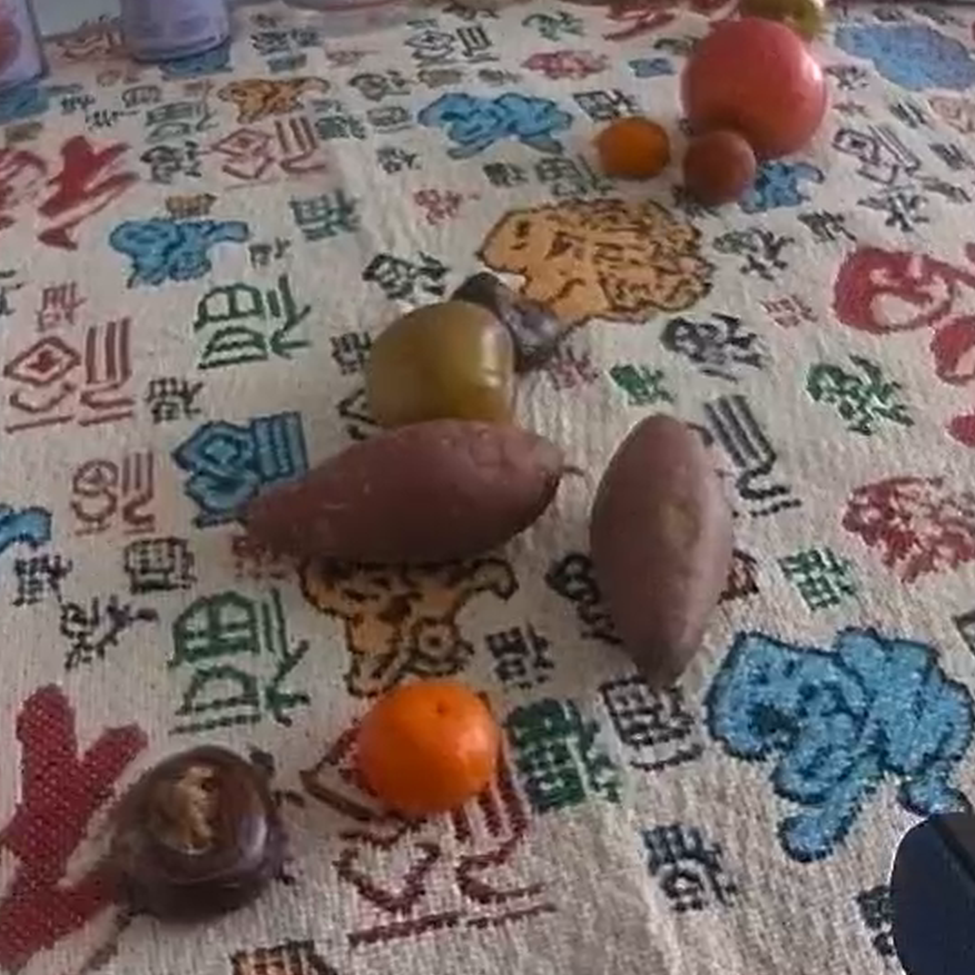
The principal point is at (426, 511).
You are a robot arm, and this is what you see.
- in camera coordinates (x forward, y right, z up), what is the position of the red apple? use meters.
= 0.452, 0.146, 0.182
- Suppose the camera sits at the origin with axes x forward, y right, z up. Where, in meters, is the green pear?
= 0.330, 0.006, 0.039
